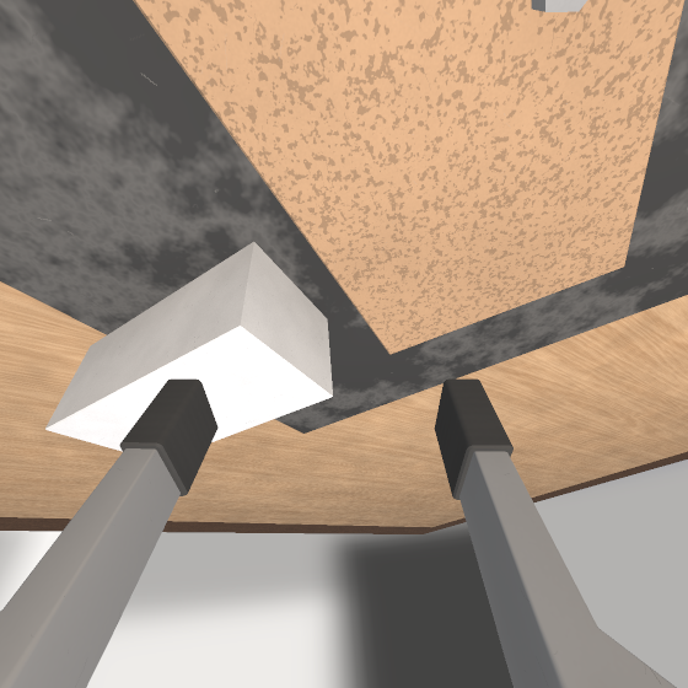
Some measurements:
How far is the box at (439, 139) from me, looking through this camera? Answer: ~3.6 inches
the surface at (484, 279) further from lens than the surface at (568, 144) Answer: yes
From the camera's point of view, which is nearer: the surface at (218, 377) or the surface at (252, 515)? Answer: the surface at (218, 377)
